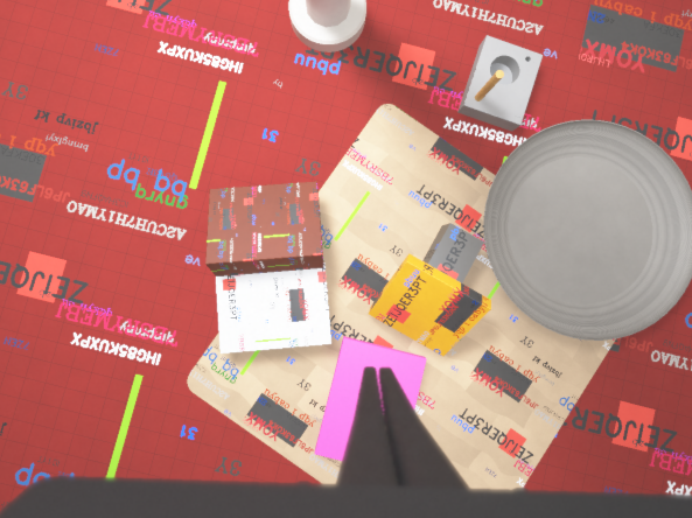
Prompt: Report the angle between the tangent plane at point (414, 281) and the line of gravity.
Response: 51 deg

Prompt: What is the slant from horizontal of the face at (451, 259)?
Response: 0 deg

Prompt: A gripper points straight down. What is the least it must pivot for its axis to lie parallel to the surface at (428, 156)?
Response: 90 deg

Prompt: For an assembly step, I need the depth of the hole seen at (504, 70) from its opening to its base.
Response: 0.018 metres

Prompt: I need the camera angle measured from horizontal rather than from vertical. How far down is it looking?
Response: 87 deg

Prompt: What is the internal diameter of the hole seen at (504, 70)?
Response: 0.035 metres

